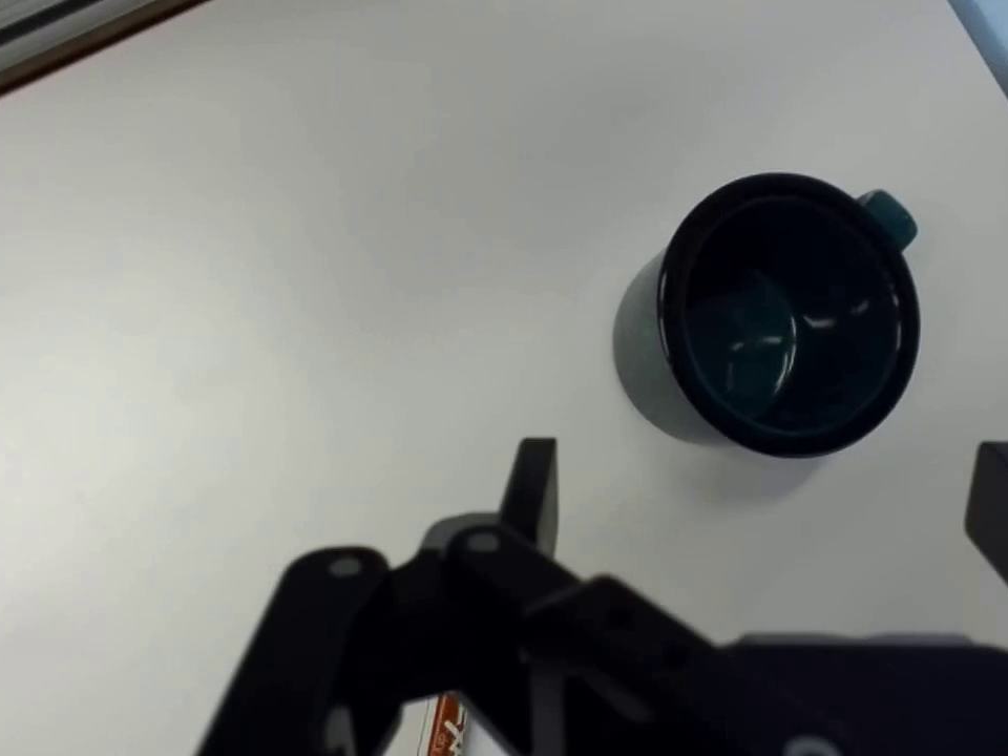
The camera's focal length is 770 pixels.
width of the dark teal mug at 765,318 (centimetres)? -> 12.8 centimetres
